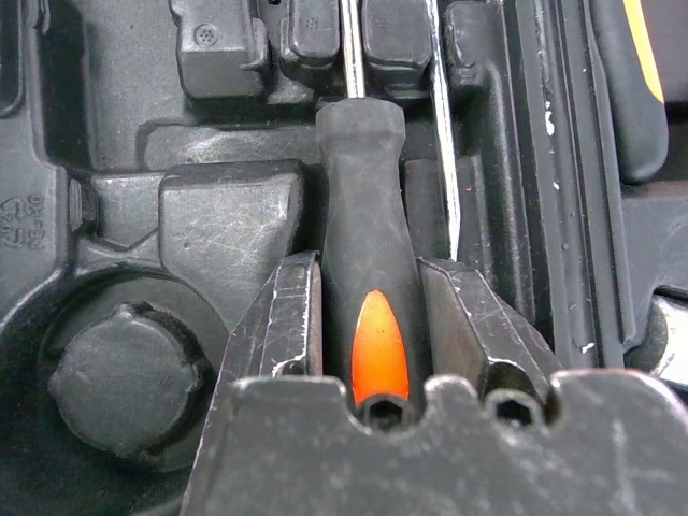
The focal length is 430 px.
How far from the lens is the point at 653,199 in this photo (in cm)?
10.0

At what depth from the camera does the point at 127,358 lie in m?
0.09

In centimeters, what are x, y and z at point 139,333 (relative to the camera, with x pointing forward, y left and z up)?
(9.2, 4.4, -1.7)

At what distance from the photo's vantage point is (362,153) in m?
0.09

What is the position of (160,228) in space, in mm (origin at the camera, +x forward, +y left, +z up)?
(94, 40, 6)

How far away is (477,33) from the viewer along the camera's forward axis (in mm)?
105

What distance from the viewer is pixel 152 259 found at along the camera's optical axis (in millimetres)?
95

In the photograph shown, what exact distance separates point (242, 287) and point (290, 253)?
0.01 m

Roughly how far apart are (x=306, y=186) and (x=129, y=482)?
0.256ft

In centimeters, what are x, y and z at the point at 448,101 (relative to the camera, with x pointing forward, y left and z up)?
(10.7, -2.7, 3.8)

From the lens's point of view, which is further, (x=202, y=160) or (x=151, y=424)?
(x=202, y=160)

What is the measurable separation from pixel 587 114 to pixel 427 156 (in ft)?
0.13

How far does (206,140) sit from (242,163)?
17 millimetres

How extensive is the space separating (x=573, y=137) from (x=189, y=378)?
10.2 centimetres

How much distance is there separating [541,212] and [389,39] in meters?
0.06

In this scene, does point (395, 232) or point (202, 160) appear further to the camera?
point (202, 160)

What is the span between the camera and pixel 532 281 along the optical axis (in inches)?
3.96

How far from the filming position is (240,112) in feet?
0.36

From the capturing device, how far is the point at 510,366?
60mm

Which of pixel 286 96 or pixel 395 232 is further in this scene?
pixel 286 96

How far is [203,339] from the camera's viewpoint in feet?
0.32
